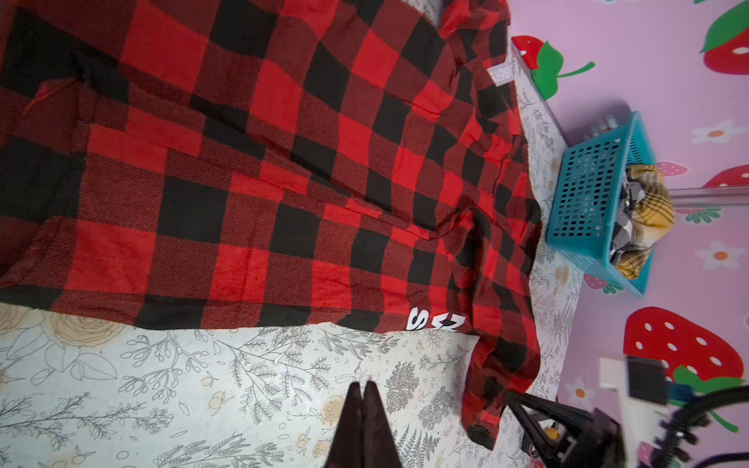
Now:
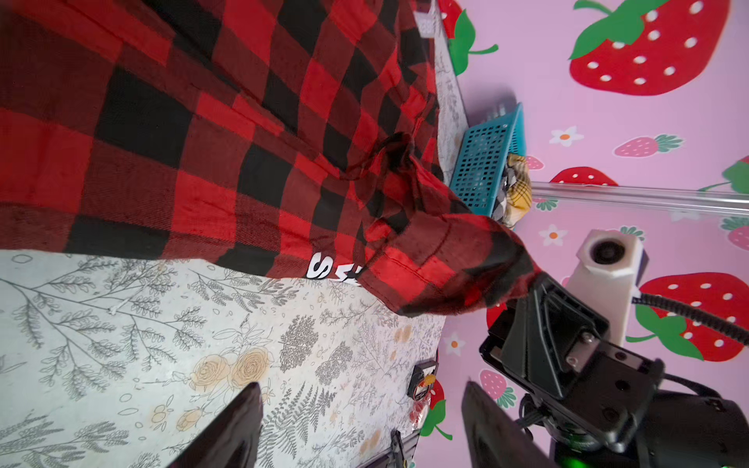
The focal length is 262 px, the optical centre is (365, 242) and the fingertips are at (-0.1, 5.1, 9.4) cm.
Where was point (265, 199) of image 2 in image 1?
[370, 268]
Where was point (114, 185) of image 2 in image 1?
[280, 279]
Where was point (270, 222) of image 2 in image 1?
[374, 287]
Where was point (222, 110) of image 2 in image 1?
[339, 211]
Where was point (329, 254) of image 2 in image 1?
[424, 307]
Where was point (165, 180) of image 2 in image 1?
[306, 269]
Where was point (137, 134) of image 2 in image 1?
[290, 243]
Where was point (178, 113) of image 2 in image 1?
[312, 221]
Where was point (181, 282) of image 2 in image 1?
[314, 338]
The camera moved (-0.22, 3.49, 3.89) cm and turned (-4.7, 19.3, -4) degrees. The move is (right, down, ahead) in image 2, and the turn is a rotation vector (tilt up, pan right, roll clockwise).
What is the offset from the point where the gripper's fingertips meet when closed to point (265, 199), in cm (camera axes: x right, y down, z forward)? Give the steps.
Match in image 1: (370, 268)
Lens distortion: small, but non-square pixels can throw off triangulation
Estimated depth ≈ 22.0 cm
Right of the camera ≈ -8.4 cm
Down from the camera ≈ -3.4 cm
From the fingertips = (right, down, depth) - fingertips = (-8.4, -3.4, 22.0) - (-0.1, 5.1, 9.4) = (-8.3, -8.5, 12.6) cm
Would closing now pinch that exact spot? no
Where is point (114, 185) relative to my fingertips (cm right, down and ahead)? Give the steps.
Match in image 1: (280, 279)
Lens distortion: small, but non-square pixels can throw off triangulation
Estimated depth ≈ 14.7 cm
Right of the camera ≈ -14.1 cm
Down from the camera ≈ -3.0 cm
From the fingertips = (right, down, depth) - fingertips = (-14.1, -3.0, 14.7) - (-0.1, 5.1, 9.4) = (-14.0, -8.1, 5.3) cm
Would closing now pinch that exact spot? no
